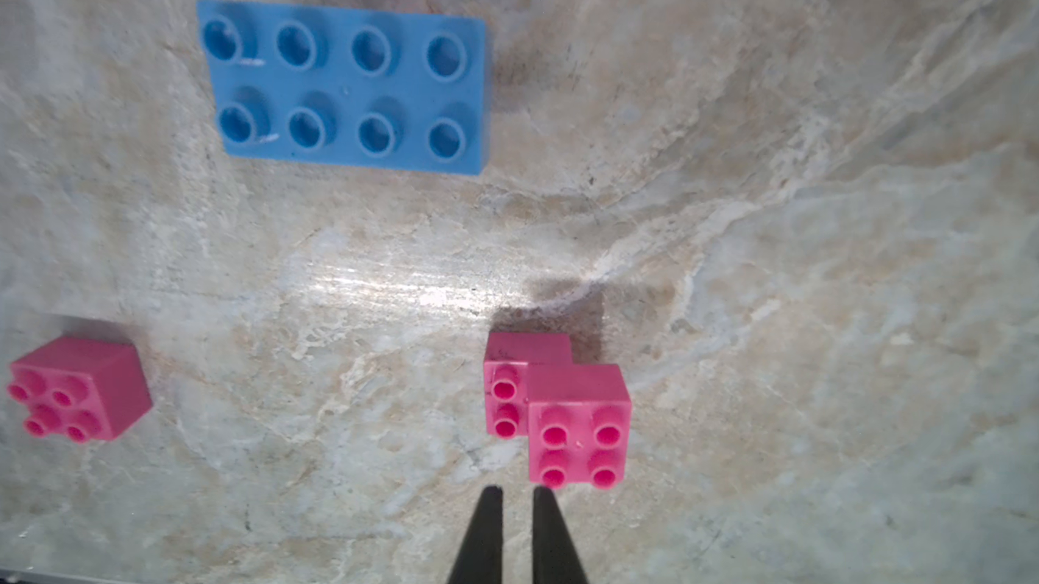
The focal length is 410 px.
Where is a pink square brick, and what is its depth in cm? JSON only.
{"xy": [81, 390], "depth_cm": 15.5}
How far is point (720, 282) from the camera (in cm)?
15.0
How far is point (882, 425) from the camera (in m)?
0.171
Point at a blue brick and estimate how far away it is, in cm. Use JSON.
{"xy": [337, 85], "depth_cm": 9.4}
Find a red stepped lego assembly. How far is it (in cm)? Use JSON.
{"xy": [560, 402], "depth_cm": 12.4}
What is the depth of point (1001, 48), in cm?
12.0
